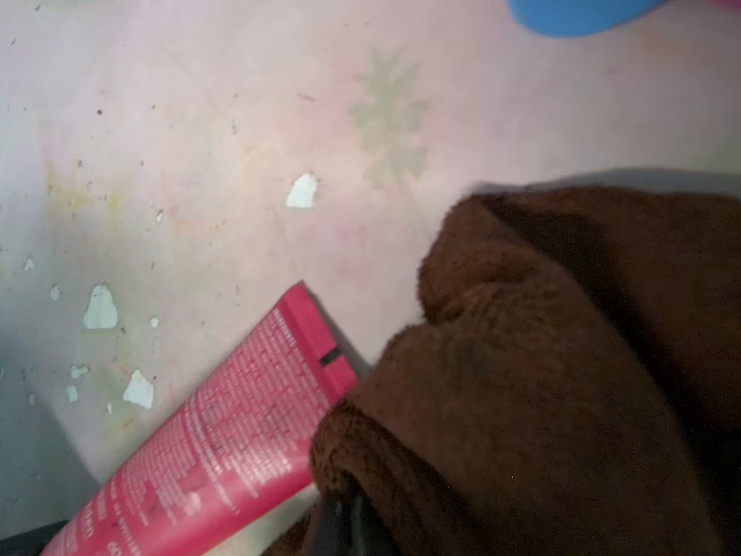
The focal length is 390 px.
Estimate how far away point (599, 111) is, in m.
0.083
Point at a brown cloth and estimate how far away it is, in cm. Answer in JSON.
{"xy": [649, 294], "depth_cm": 7.3}
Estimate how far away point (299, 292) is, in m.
0.112
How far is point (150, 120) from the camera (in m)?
0.144
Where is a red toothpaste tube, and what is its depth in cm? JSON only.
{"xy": [222, 461], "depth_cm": 10.9}
